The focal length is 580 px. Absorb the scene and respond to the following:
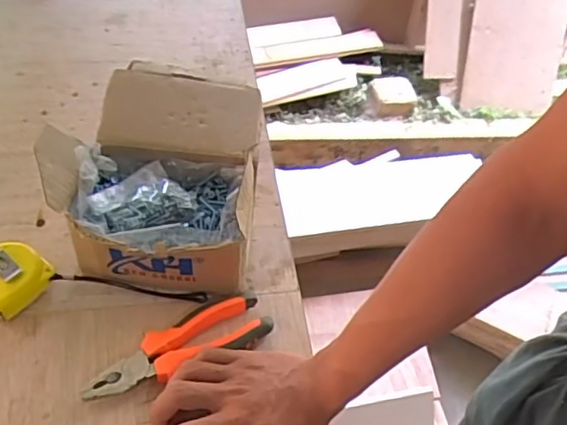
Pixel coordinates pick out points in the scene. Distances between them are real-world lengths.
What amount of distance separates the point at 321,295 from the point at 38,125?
100.4 cm

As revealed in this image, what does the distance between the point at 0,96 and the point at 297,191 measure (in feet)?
3.29

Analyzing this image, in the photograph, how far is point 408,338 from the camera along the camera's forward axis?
1.375 ft

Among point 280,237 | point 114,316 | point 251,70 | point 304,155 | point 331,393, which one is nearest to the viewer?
point 331,393

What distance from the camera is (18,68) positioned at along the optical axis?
811mm

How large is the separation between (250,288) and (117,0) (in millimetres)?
625

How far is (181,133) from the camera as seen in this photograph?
1.970 feet

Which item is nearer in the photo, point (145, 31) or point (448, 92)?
point (145, 31)

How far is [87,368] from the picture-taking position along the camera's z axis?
53.1cm

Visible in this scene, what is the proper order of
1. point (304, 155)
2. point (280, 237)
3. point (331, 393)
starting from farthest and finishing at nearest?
point (304, 155) > point (280, 237) > point (331, 393)

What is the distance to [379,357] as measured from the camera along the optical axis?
440 millimetres

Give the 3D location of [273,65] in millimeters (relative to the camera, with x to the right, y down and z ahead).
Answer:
(-47, -695, 2735)

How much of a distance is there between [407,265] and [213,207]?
23.6 centimetres

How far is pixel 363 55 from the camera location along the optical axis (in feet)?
9.34

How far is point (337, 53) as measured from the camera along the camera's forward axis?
2859 mm

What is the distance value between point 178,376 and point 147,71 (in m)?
0.34

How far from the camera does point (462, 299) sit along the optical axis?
0.39m

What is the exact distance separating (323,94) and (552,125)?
2.52 metres

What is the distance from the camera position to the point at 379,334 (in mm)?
429

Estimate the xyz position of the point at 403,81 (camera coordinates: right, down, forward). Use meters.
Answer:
(0.568, -0.620, 2.739)

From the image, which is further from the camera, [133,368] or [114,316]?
[114,316]

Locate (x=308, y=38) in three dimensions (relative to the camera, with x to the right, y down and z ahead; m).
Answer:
(0.124, -0.863, 2.863)

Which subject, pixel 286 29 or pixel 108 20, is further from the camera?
pixel 286 29
